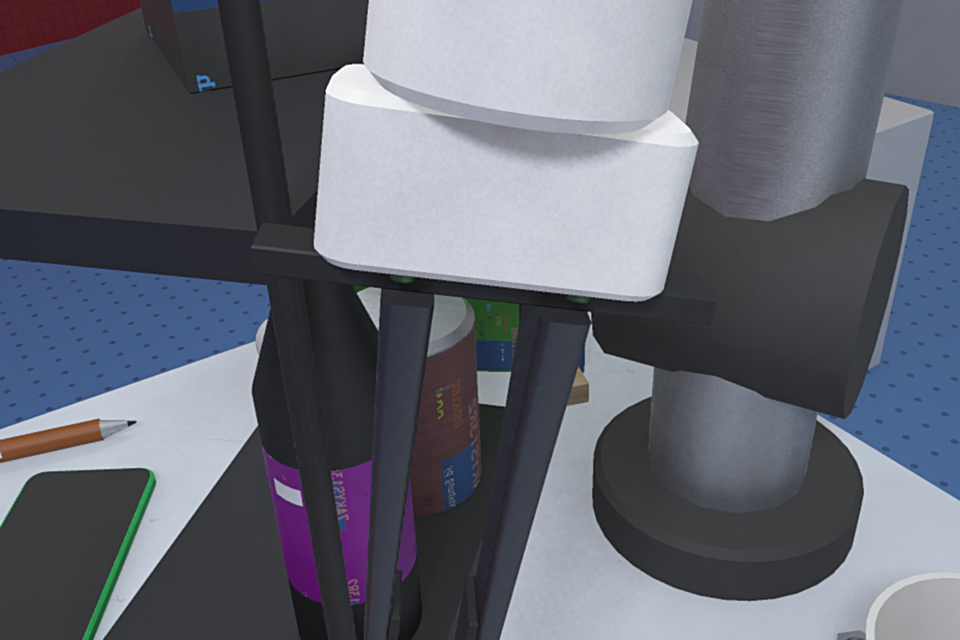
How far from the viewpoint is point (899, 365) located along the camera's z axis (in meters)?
1.730

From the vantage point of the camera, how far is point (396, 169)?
0.558 feet

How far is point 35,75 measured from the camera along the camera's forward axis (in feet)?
1.150

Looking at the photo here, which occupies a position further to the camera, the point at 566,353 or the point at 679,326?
the point at 679,326

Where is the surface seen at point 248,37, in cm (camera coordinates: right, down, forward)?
(-4.9, -6.0, 20.3)

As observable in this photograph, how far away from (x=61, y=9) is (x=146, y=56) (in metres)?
3.925

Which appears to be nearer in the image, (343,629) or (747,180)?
(343,629)

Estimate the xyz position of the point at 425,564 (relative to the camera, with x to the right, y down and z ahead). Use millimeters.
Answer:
(-28, 125, 490)

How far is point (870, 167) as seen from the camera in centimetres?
145.2

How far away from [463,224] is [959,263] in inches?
83.85

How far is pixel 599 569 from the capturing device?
0.503 meters

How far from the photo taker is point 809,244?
400 mm

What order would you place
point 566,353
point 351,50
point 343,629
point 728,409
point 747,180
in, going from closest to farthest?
point 566,353 < point 343,629 < point 351,50 < point 747,180 < point 728,409

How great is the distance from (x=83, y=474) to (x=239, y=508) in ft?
0.364

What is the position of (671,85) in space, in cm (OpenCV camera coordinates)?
(3.4, -4.2, 17.0)

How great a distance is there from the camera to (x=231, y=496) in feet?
1.768

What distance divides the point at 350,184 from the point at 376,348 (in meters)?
0.209

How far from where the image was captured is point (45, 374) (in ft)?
5.914

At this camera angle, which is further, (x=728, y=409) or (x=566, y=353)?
(x=728, y=409)

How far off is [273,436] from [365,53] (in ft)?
0.765

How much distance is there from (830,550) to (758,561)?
0.042 meters

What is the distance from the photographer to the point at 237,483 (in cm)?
54.8

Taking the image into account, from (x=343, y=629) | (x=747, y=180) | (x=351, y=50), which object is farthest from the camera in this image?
(x=747, y=180)
